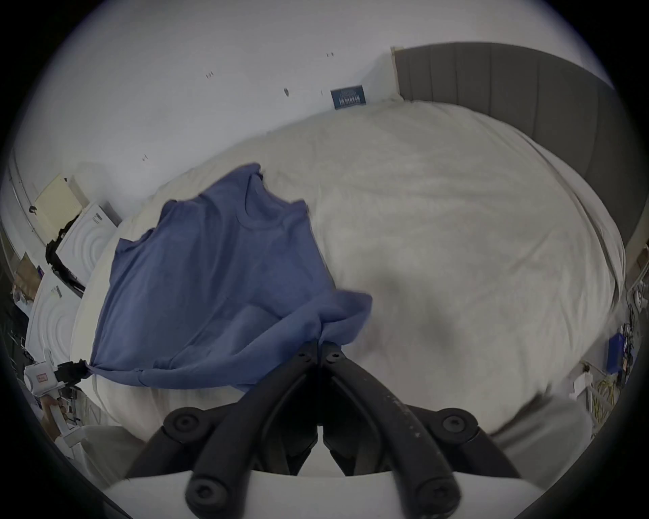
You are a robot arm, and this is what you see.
**Camera-to-pixel x=427, y=319 range?
A: 3 inches B: 6 inches**
B

**Is pixel x=302, y=249 or pixel x=465, y=130 the nearer one?
A: pixel x=465, y=130 B: pixel x=302, y=249**
B

**What's the range from the camera to pixel x=379, y=263?
A: 7 inches B: 5 inches**
A

**Quick check: how far is pixel x=379, y=263 from pixel x=442, y=353?
A: 2 inches B: 4 inches**
B

**I'm trying to figure out if pixel x=254, y=295 or pixel x=442, y=353 is closer to the camera. Which?
A: pixel x=442, y=353 B: pixel x=254, y=295**
A

**From this vantage point, how far off is pixel x=174, y=172?
A: 74 inches B: 35 inches C: 157 inches**
B

**Estimate, in the real 3D scene, the distance from pixel x=174, y=172 to pixel x=427, y=319.
A: 121 inches B: 55 inches C: 25 inches D: 264 inches**
B

